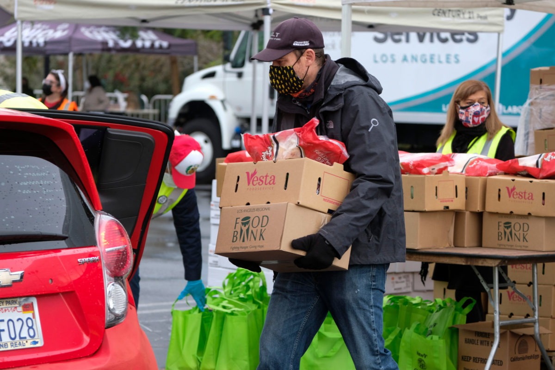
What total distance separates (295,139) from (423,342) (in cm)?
260

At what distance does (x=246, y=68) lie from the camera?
26889mm

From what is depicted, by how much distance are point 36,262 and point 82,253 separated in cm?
26

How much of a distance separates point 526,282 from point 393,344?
1.61m

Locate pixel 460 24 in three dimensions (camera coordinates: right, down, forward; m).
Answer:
(1.94, -1.70, 14.38)

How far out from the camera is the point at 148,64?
61.4 m

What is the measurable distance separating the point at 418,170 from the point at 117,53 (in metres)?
28.0

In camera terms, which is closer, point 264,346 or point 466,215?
point 264,346

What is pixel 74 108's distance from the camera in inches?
587

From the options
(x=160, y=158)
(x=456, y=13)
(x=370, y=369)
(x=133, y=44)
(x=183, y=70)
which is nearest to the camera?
(x=370, y=369)

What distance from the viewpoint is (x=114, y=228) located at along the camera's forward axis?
542cm

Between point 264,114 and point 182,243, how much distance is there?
14.1 ft

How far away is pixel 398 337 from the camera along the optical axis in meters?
8.44

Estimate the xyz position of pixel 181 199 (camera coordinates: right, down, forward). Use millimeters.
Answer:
(-686, 101, 9759)

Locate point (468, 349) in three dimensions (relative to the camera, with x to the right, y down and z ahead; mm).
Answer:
(1182, 1019, 8404)

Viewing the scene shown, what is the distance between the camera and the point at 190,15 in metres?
17.9

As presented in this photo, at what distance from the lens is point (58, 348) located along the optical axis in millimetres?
4847

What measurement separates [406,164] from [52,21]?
868 cm

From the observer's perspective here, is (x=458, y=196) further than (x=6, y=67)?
No

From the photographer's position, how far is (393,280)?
1064 centimetres

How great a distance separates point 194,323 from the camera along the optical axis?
8.43 meters

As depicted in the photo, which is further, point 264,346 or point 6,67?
point 6,67

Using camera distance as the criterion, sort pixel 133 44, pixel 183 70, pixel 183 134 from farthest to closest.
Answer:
pixel 183 70, pixel 133 44, pixel 183 134
